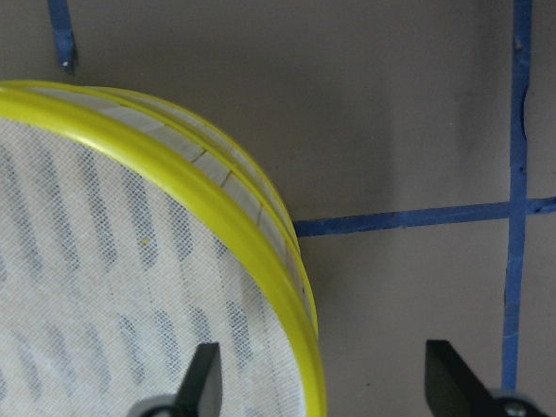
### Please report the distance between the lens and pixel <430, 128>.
It's about 240 mm away.

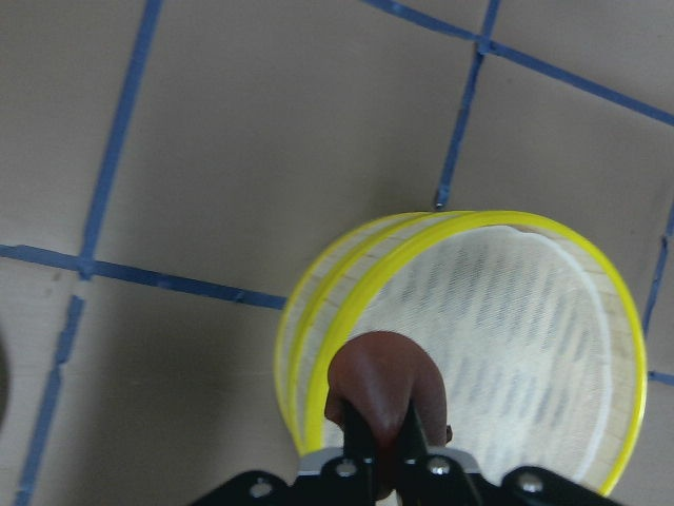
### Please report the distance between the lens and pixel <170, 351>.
It's about 360 mm away.

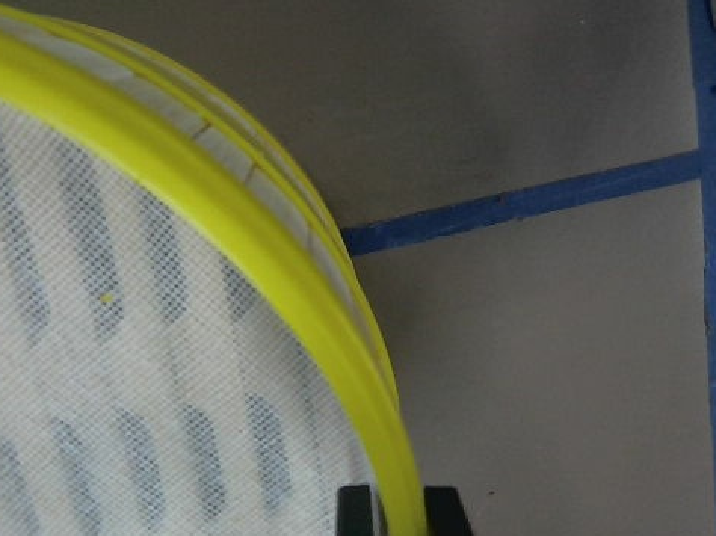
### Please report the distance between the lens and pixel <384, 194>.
It's about 228 mm away.

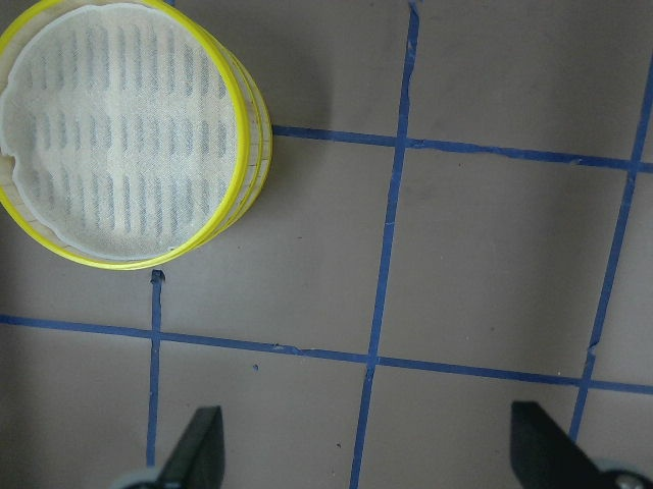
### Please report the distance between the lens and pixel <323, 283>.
It's about 511 mm away.

